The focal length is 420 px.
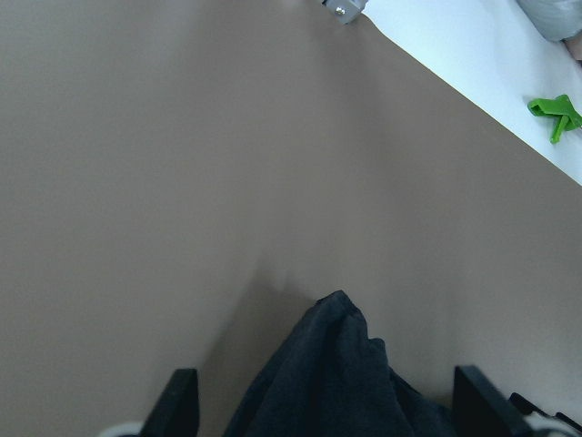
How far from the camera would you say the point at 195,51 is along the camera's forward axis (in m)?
0.330

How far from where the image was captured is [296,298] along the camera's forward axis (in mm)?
302

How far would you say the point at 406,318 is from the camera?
0.358m

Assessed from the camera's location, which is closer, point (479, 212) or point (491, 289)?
point (491, 289)

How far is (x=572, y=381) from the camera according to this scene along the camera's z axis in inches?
18.44

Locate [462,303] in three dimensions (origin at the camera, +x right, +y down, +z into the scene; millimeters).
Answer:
(164, 80, 406)

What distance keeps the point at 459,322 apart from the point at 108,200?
0.321m

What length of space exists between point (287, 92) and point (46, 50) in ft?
0.604

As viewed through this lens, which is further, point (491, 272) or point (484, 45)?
point (484, 45)

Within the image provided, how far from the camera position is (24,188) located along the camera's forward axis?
0.750 feet

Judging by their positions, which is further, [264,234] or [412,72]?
[412,72]

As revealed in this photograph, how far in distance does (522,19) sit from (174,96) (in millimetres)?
903

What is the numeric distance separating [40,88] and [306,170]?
19.4 cm

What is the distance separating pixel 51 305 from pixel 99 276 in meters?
0.028

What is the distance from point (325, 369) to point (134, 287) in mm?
136

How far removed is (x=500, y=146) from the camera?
53.2cm

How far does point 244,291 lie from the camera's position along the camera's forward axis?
0.280 meters

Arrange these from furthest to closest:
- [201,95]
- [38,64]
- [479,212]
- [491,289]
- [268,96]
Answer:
[479,212] → [491,289] → [268,96] → [201,95] → [38,64]

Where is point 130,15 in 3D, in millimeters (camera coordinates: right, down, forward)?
(-117, -149, 308)

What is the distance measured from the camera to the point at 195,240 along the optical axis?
27.4cm

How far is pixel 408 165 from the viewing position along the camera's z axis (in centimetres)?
43.1

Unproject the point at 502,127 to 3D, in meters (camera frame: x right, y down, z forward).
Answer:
(0.267, -0.117, 0.535)

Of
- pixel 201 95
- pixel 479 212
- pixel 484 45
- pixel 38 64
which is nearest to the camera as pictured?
pixel 38 64
